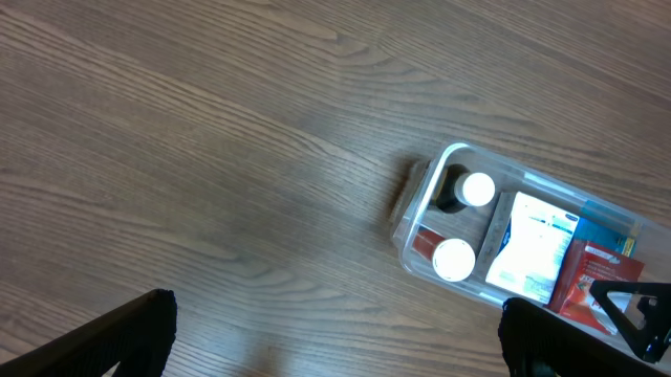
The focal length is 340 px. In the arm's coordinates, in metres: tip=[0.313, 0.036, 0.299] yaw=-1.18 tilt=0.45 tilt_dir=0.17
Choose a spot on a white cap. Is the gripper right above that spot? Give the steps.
White cap: at (453, 258)
Spot straight below the gripper: (309, 212)
Offset right in the image ≈ 0.111 m
Offset up in the image ≈ -0.024 m
Image right, in the arm's axes = (cos(yaw), sin(yaw)) = (cos(-1.18), sin(-1.18)) = (0.381, -0.925)
Image up, in the arm's axes = (-sin(yaw), cos(yaw)) = (0.925, 0.381)
Move = offset right × image right + offset up × image up = 0.111 × (0.381, -0.925) + (-0.024) × (0.925, 0.381) = (0.020, -0.112) m
Target = tip + move = (0.313, 0.036) + (0.020, -0.112) = (0.333, -0.076) m
Length of the move = √(0.020² + (-0.112)²) = 0.114 m
Lined up (within 0.02 m)? 0.114 ≥ 0.02, so no
